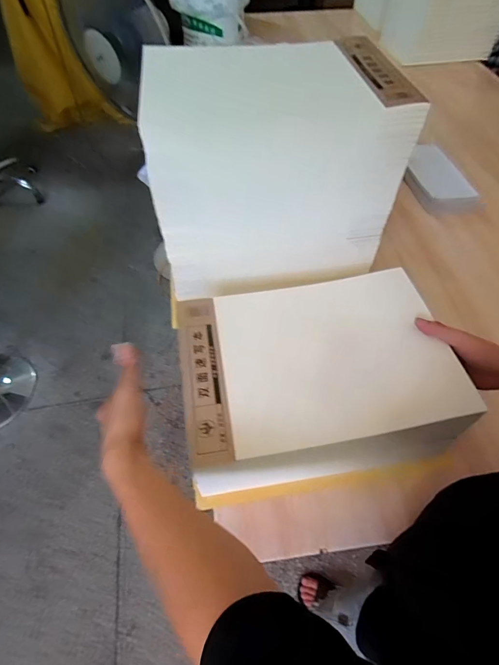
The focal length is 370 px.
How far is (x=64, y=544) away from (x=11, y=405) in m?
0.666

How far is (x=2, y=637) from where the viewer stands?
106.3 cm

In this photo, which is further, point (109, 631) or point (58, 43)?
point (58, 43)

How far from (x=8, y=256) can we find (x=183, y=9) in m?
1.441

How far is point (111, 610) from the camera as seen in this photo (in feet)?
3.574

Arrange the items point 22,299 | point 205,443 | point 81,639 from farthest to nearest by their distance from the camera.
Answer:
point 22,299 > point 81,639 > point 205,443

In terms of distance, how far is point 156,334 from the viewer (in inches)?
67.57

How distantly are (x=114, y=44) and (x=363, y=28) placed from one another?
4.552 ft

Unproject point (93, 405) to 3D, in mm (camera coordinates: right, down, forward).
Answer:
(-627, 295, 1479)

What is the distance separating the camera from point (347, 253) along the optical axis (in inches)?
26.11

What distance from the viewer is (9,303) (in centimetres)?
180.7

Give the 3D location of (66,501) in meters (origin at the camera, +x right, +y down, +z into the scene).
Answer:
(-0.647, 0.599, 1.295)

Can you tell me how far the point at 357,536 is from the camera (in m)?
0.519

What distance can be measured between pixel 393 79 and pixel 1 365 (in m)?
1.705

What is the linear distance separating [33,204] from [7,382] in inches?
47.58

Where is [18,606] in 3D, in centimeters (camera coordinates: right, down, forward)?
(-69.7, 83.0, 110.3)

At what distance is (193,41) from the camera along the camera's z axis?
1352 mm

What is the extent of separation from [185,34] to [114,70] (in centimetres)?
41.3

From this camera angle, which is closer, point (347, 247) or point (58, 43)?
point (347, 247)

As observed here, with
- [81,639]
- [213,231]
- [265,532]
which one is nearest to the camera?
[265,532]

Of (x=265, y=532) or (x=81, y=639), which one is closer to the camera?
(x=265, y=532)

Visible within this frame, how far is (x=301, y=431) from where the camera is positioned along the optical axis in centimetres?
46.5

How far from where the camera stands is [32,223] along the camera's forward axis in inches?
82.30
